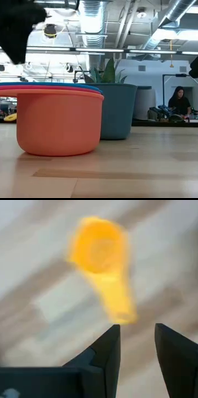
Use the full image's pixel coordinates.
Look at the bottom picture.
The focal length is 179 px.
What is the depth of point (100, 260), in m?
0.26
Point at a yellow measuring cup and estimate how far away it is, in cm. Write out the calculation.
Pixel: (100, 252)
Endpoints: (93, 216), (105, 310)
Size in pixels = sqrt((105 - 93)^2 + (310 - 216)^2) = 95 px
True size ≈ 14.2 cm
Distance from the camera = focal length * true size / size in pixels = 179 * 14.2 / 95 = 26.8 cm
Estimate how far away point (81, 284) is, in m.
0.26
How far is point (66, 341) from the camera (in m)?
0.26
